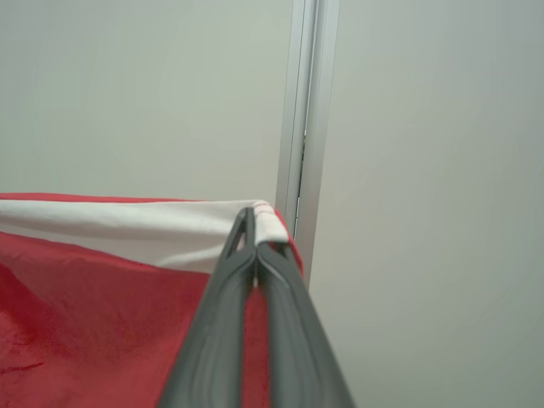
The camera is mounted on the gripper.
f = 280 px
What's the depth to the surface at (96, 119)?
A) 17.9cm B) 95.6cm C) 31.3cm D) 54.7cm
D)

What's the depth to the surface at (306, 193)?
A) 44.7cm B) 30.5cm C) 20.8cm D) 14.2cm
A)

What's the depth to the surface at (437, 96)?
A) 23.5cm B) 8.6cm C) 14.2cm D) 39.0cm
D)

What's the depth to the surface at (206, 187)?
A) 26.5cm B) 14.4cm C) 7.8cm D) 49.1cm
D)

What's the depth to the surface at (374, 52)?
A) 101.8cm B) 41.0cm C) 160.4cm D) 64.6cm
B)

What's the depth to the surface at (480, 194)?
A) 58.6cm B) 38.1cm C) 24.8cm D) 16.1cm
B)

